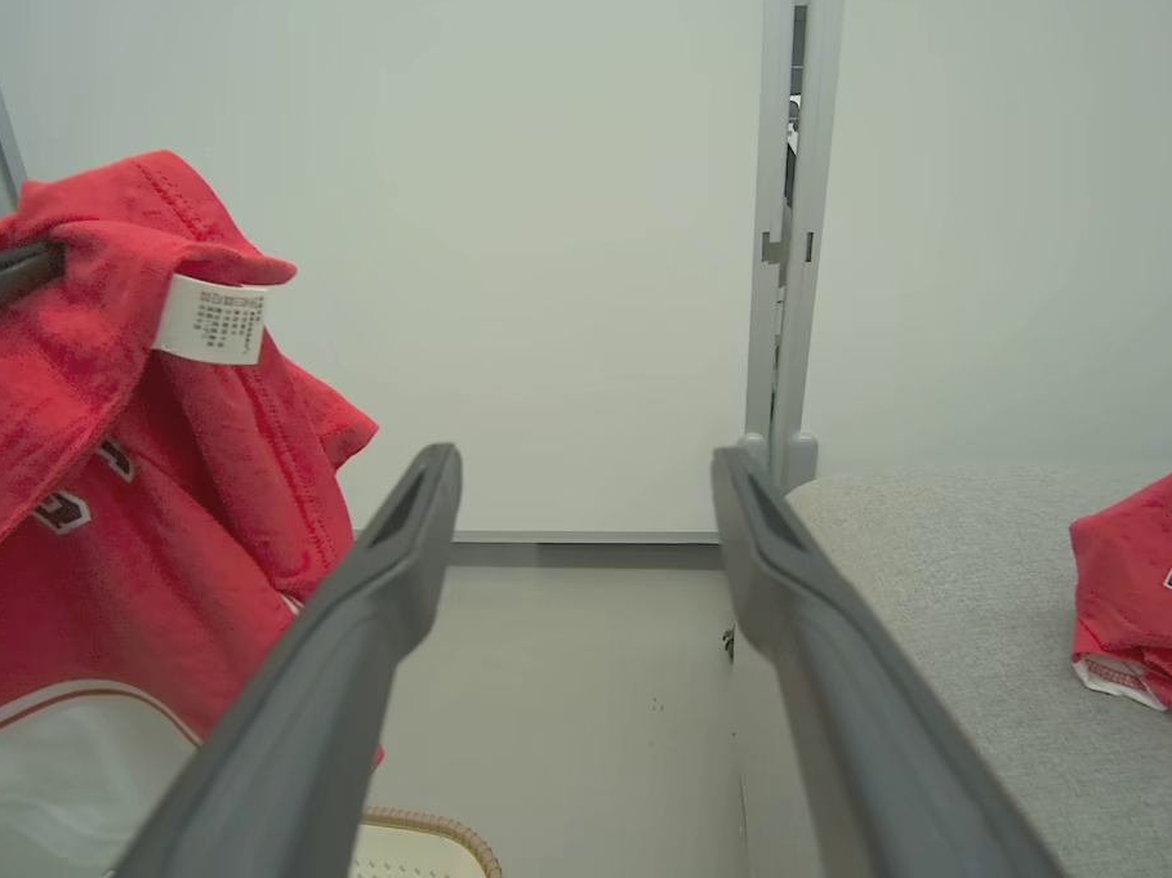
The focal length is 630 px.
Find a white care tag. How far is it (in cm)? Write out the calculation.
Pixel: (214, 319)
Edge pixels: (202, 363), (220, 285)
Apparent size = √((220 - 202)² + (363 - 285)²) = 80 px
Physical size ≈ 2.5 cm
Distance = focal length · physical size / apparent size = 630 · 2.5 / 80 = 19.7 cm
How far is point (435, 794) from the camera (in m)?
0.649
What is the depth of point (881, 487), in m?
0.490
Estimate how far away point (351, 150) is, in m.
0.766
